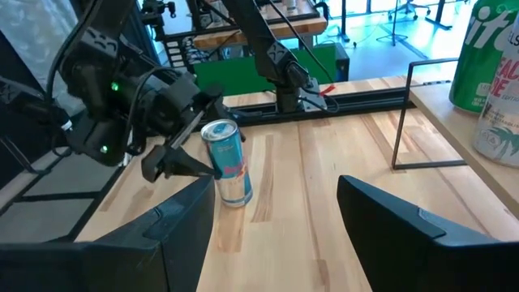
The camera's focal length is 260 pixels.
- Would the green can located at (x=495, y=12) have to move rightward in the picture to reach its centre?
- no
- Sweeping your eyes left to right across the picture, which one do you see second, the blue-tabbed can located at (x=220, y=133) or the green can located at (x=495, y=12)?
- the green can
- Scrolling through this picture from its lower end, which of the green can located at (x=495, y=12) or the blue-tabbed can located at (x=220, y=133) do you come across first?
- the blue-tabbed can
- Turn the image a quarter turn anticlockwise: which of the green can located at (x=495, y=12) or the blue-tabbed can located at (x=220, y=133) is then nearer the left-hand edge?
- the green can
